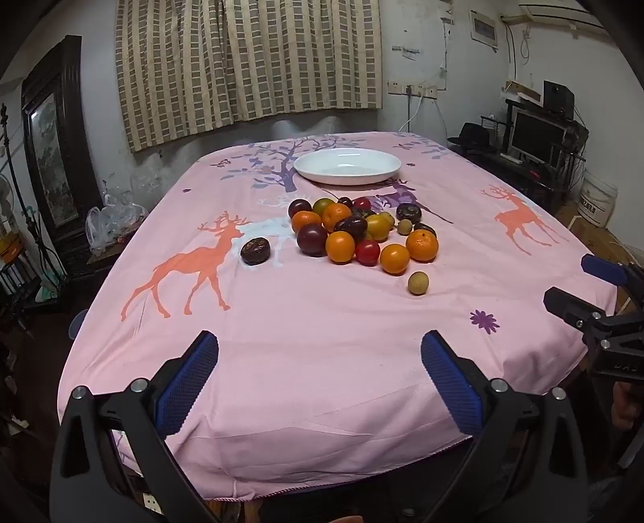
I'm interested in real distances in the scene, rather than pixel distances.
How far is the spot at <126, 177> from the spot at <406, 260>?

163.8 centimeters.

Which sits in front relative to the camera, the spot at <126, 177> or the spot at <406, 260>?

The spot at <406, 260>.

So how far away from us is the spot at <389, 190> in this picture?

48.6 centimeters.

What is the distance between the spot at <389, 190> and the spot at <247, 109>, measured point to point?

89.8 centimeters.

